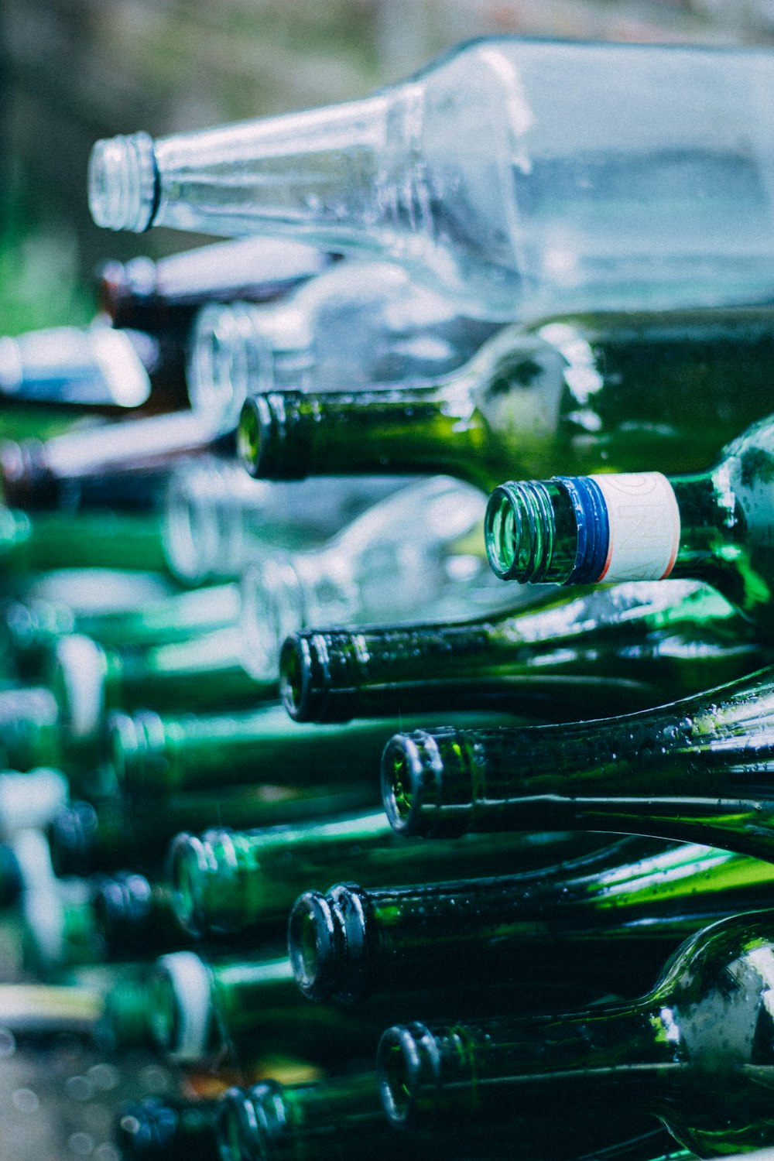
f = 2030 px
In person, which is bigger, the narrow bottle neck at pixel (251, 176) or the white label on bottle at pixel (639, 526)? The narrow bottle neck.
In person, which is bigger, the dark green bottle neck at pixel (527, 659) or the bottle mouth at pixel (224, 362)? The dark green bottle neck.
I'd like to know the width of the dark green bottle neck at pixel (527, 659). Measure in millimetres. 28 mm.
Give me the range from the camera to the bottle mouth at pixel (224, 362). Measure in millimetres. 677 mm.
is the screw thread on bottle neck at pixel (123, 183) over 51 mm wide No.
